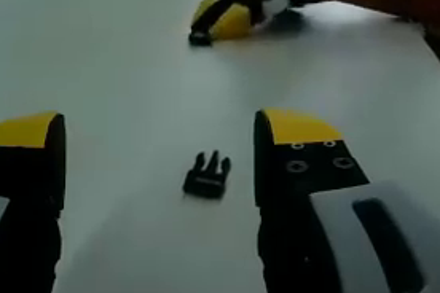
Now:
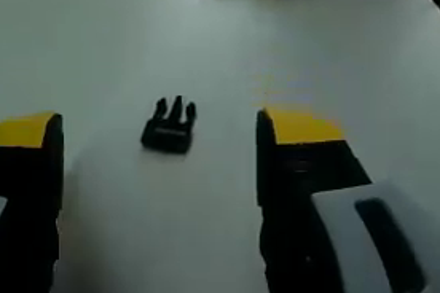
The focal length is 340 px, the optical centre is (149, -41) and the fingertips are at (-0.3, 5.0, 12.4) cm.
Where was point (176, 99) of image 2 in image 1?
[213, 153]
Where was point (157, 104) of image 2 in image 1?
[196, 157]
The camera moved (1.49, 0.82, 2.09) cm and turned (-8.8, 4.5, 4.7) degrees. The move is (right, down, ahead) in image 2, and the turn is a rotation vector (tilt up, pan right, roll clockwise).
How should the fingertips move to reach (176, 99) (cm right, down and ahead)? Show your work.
In image 1: (213, 153)
Lens distortion: too large to triangulate
Depth by eye: about 14.7 cm
Right of the camera: about 1.2 cm
Down from the camera: about 6.5 cm
Offset = (right, down, depth) - fingertips = (1.2, 6.5, 14.7) - (-0.3, 5.0, 12.4) = (1.5, 1.5, 2.3) cm
Would the fingertips close on that exact spot? no
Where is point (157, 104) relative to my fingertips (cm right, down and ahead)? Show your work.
In image 1: (196, 157)
Lens distortion: too large to triangulate
Depth by eye: about 14.6 cm
Right of the camera: about 0.4 cm
Down from the camera: about 6.7 cm
Offset = (right, down, depth) - fingertips = (0.4, 6.7, 14.6) - (-0.3, 5.0, 12.4) = (0.7, 1.7, 2.2) cm
Would the fingertips close on that exact spot? no
